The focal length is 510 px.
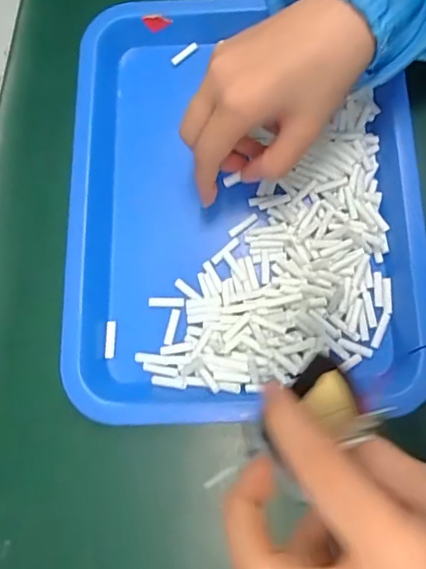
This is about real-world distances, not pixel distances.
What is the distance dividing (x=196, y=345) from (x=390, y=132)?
192 mm

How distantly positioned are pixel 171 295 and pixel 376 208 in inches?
5.82

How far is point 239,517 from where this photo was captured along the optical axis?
0.184 m

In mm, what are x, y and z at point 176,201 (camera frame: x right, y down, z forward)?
(-25, -63, 368)

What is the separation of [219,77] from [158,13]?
0.130 meters

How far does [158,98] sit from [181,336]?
17.8 centimetres

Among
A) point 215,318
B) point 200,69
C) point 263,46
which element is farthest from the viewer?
point 200,69

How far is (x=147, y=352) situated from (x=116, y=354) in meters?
0.020

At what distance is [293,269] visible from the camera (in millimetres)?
328

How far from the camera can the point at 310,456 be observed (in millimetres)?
171

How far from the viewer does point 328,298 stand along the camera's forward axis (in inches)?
12.75

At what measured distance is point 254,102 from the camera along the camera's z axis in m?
0.254

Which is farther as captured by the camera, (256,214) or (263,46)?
(256,214)

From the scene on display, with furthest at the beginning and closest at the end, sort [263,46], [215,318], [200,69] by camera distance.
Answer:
1. [200,69]
2. [215,318]
3. [263,46]

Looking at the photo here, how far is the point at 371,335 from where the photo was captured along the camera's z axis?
0.327 m

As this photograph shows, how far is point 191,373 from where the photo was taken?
0.329 meters

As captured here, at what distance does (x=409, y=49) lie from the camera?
0.264 m

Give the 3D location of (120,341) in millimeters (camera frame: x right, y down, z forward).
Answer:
(-57, 33, 341)

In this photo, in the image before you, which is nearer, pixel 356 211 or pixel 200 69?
pixel 356 211

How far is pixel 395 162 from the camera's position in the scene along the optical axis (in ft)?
1.088

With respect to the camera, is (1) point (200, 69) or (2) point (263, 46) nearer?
(2) point (263, 46)

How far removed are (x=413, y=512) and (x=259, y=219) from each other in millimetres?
211

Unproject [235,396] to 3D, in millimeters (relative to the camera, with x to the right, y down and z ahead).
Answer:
(15, 62, 314)
